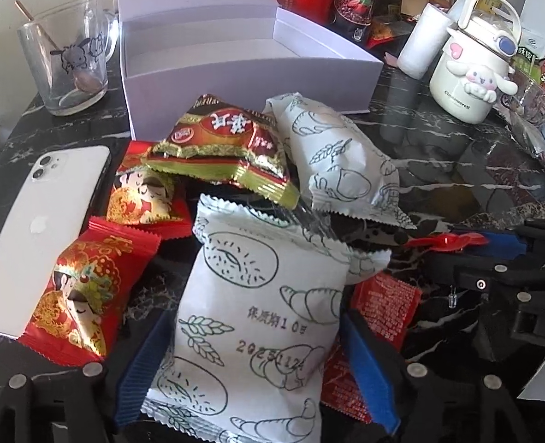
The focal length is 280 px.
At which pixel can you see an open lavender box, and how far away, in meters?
(237, 60), 0.168 meters

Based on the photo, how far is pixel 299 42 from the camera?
0.317m

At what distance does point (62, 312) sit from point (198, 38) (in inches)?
14.55

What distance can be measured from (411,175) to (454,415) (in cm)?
19.6

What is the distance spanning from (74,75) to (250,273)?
240 millimetres

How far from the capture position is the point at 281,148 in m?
0.134

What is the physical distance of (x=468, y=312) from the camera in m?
0.145

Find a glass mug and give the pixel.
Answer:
[66, 60]

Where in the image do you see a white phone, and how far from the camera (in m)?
(38,234), 0.128 m

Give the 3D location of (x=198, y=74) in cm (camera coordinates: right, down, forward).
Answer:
(-4.7, -9.7, 16.5)

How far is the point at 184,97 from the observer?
174 mm

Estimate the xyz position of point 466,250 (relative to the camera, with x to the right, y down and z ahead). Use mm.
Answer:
(121, 16, 145)

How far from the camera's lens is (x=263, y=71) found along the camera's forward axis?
18.4cm

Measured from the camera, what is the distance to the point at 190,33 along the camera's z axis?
30.9 cm

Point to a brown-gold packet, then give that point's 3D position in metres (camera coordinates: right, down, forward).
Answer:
(223, 142), at (-0.023, -0.038, 0.131)

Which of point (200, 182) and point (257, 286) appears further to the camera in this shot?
point (200, 182)

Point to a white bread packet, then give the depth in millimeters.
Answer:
(251, 322), 90 millimeters

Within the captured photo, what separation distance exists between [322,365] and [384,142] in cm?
20.6

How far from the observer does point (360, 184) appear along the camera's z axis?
0.129m

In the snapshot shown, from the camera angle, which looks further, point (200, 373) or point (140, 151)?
point (140, 151)

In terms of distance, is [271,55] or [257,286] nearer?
[257,286]

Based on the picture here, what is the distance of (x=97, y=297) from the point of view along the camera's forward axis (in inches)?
3.95
